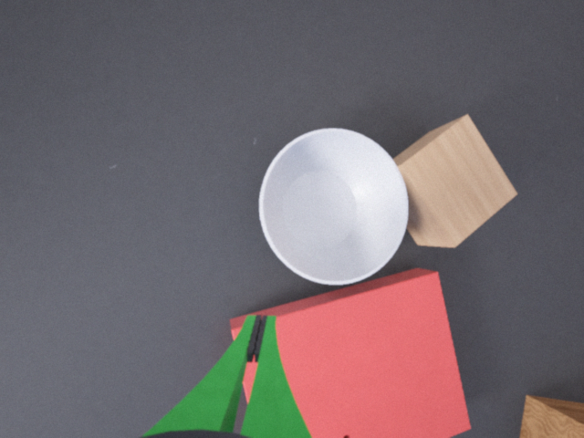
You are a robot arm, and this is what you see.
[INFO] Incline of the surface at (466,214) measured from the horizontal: 0°
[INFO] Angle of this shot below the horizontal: 77°
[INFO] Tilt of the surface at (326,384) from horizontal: 0°
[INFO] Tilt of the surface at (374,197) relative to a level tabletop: 53°
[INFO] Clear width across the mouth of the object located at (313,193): 3.1 inches
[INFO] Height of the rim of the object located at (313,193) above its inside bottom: 1.2 inches
